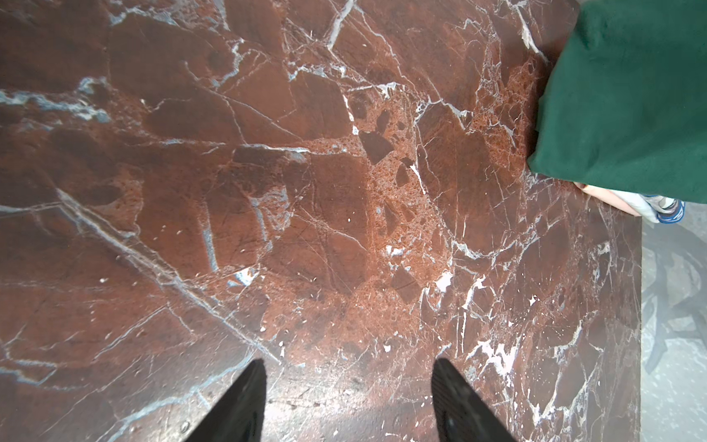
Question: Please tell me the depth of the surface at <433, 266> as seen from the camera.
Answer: I'd estimate 24.9 cm.

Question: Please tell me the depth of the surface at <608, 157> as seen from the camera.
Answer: I'd estimate 30.0 cm.

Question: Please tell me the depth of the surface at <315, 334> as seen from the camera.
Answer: I'd estimate 19.0 cm.

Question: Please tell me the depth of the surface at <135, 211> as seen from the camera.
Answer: I'd estimate 13.9 cm.

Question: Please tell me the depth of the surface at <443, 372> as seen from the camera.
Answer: I'd estimate 8.7 cm.

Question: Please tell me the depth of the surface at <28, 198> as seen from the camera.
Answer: I'd estimate 11.9 cm.

